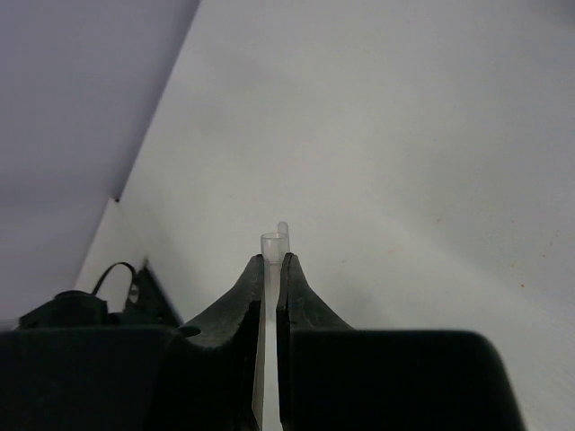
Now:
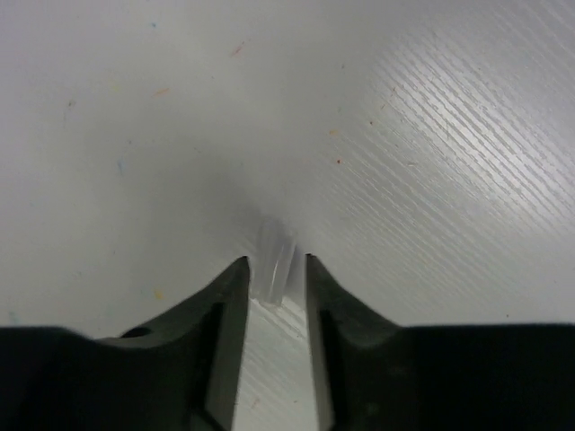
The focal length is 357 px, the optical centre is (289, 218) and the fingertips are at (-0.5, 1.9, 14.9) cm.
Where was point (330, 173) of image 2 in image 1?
[516, 295]
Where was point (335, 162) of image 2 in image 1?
[520, 287]
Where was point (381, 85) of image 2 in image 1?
[547, 230]
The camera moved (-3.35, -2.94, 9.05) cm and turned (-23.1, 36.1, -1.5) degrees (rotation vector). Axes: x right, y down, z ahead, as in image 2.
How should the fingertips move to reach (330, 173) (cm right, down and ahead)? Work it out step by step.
Same point in image 1: (516, 295)
Lens distortion: small
With the camera's turn undone = (516, 295) rotated by (23.1, -36.1, 1.5) degrees = (264, 146)
Disparity in x = 264 - 330 = -66 px
Pixels from centre = 264 - 289 = -25 px
Depth = (focal length * move right - pixels from centre * move ahead) / disparity = (357 * (-3.35) - (-25) * 9.05) / (-66) = (-1195.95 - (-226.25)) / (-66) = -969.7 / (-66) = 14.7 cm
Right of the camera = (x - centre x) * depth / focal length = (330 - 289) * 14.7 / 357 = 1.7 cm
Down from the camera = (y - centre y) * depth / focal length = (173 - 218) * 14.7 / 357 = -1.9 cm
Offset = (right, down, depth) - fingertips = (1.7, -1.9, 14.7) - (-0.5, 1.9, 14.9) = (2.2, -3.8, -0.2) cm
Between the fingers? no
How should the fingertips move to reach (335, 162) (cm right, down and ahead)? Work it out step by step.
Same point in image 1: (520, 287)
Lens distortion: small
With the camera's turn undone = (520, 287) rotated by (23.1, -36.1, 1.5) degrees = (267, 139)
Disparity in x = 267 - 335 = -68 px
Pixels from centre = 267 - 289 = -22 px
Depth = (focal length * move right - pixels from centre * move ahead) / disparity = (357 * (-3.35) - (-22) * 9.05) / (-68) = (-1195.95 - (-199.1)) / (-68) = -996.85 / (-68) = 14.7 cm
Right of the camera = (x - centre x) * depth / focal length = (335 - 289) * 14.7 / 357 = 1.9 cm
Down from the camera = (y - centre y) * depth / focal length = (162 - 218) * 14.7 / 357 = -2.3 cm
Offset = (right, down, depth) - fingertips = (1.9, -2.3, 14.7) - (-0.5, 1.9, 14.9) = (2.4, -4.2, -0.2) cm
Between the fingers? no
